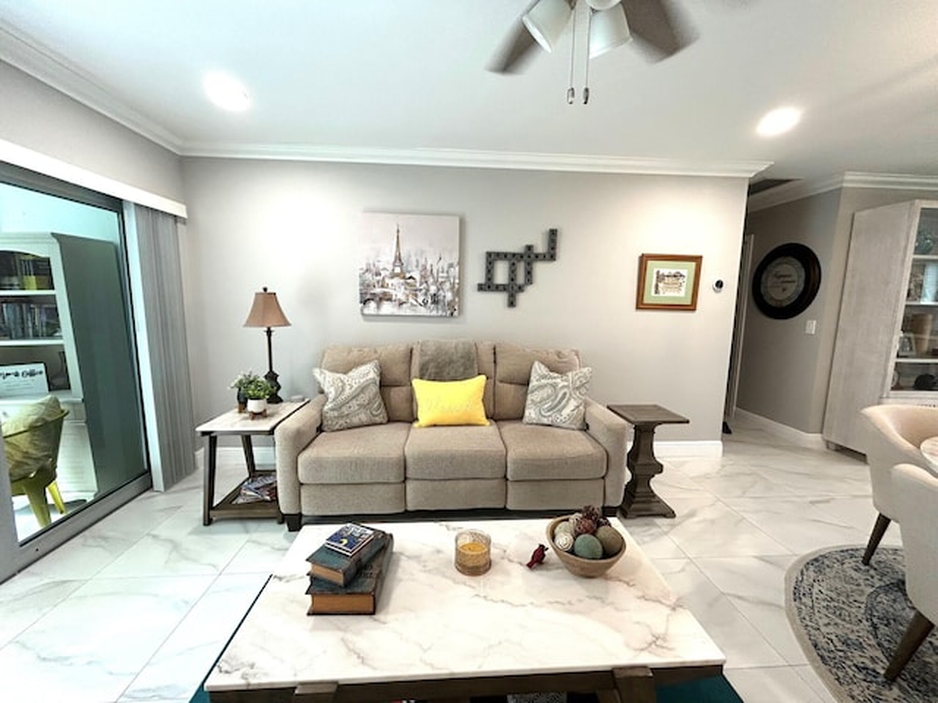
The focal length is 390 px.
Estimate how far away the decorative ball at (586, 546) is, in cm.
127.2
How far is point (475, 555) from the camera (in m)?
1.320
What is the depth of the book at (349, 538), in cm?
130.0
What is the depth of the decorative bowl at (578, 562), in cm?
126.3
